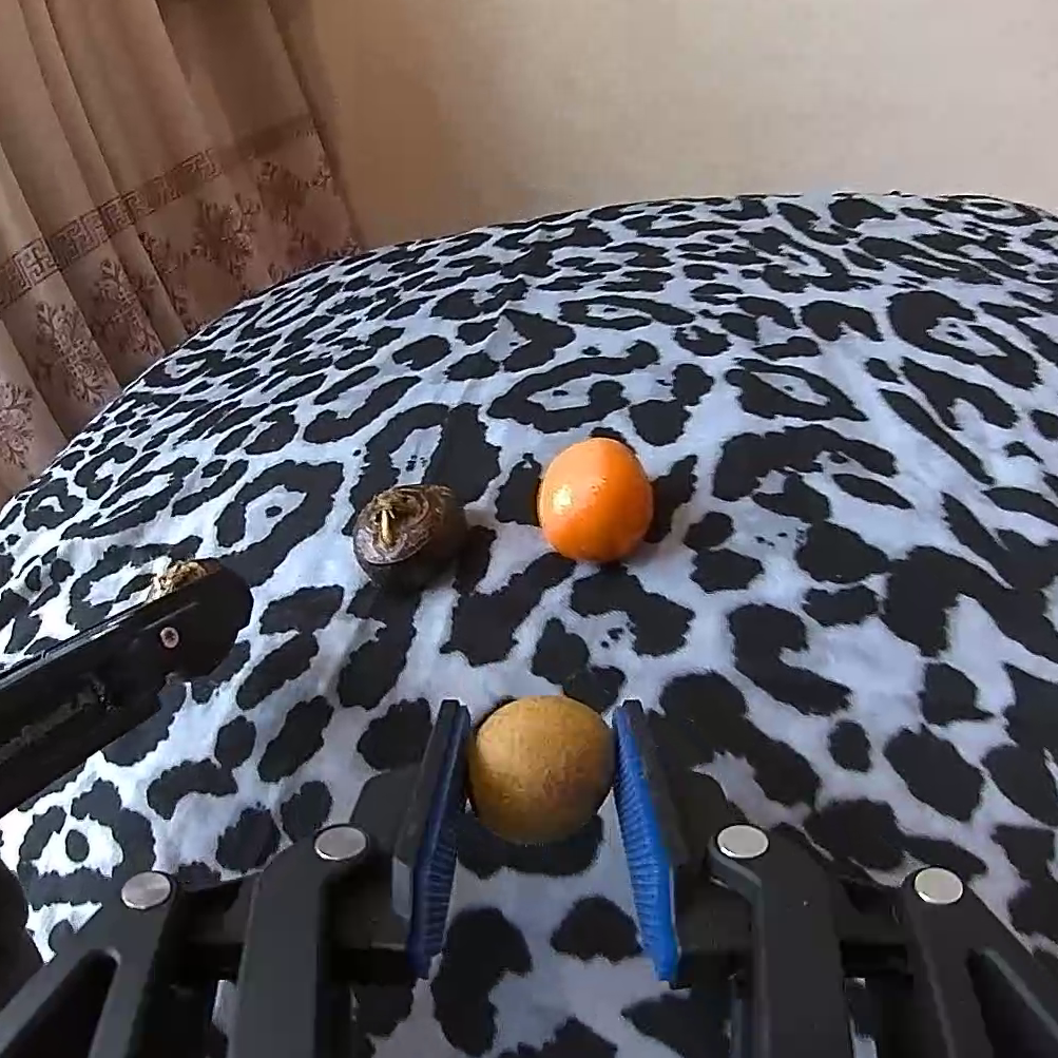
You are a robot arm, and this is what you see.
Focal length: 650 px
[request] Quick one: the orange at (597, 494) wider than 0.057 m? (yes/no)
[reply] No.
[request] Image-space vertical direction of the orange at (597, 494) relative to the tan round fruit at (539, 765): up or down?
[reply] up
[request] Which way does the orange at (597, 494) need to move relative to the camera to reach the tan round fruit at (539, 765), farther or closer?
[reply] closer
